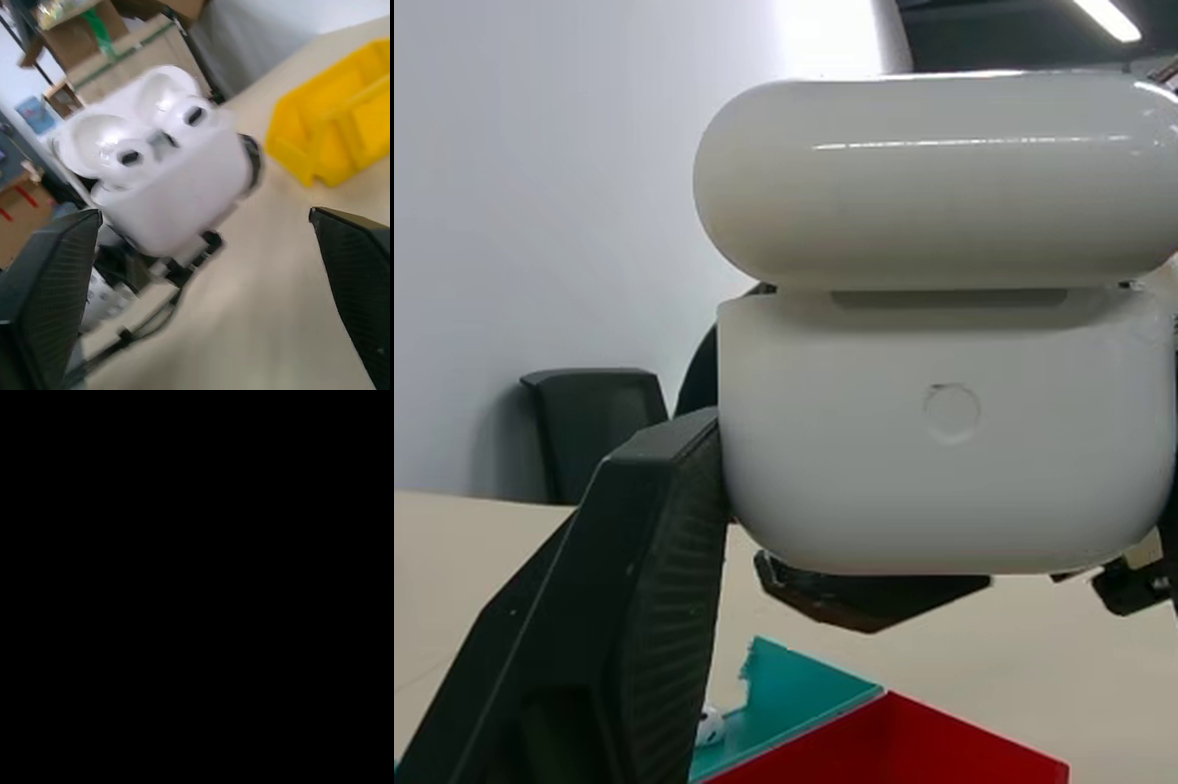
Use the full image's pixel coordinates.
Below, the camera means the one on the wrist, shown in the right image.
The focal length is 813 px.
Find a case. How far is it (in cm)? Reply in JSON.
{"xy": [951, 320], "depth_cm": 8.6}
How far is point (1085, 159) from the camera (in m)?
0.075
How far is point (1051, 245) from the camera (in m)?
0.079
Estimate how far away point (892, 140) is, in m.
0.076
